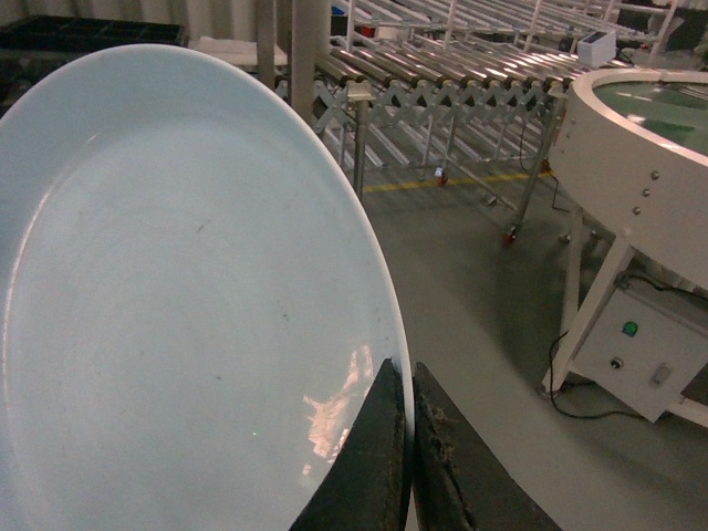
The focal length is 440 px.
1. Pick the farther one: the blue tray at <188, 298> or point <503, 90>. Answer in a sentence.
Of the blue tray at <188, 298> and point <503, 90>, the one farther from the camera is point <503, 90>.
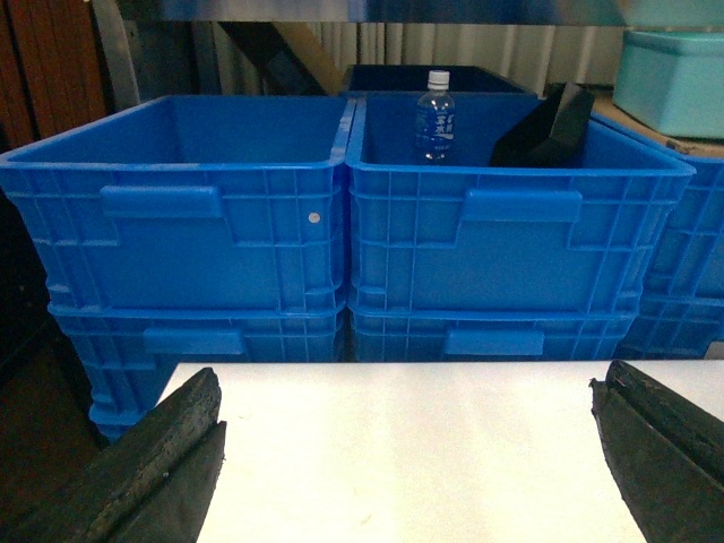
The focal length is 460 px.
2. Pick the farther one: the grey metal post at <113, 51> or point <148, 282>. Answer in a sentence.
Of the grey metal post at <113, 51> and point <148, 282>, the one farther from the camera is the grey metal post at <113, 51>.
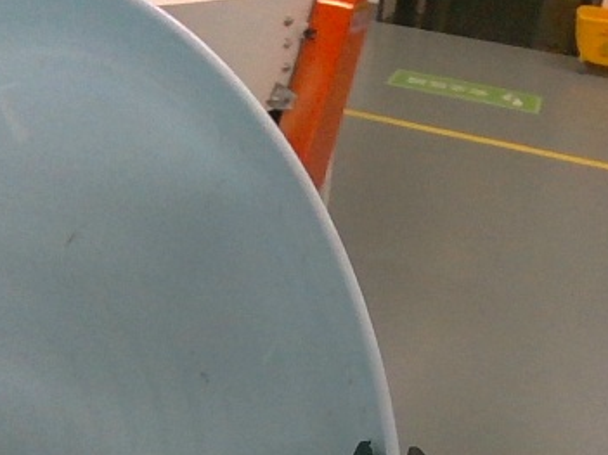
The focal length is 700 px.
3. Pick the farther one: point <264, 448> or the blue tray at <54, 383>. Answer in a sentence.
Of point <264, 448> and the blue tray at <54, 383>, the one farther from the camera is the blue tray at <54, 383>.
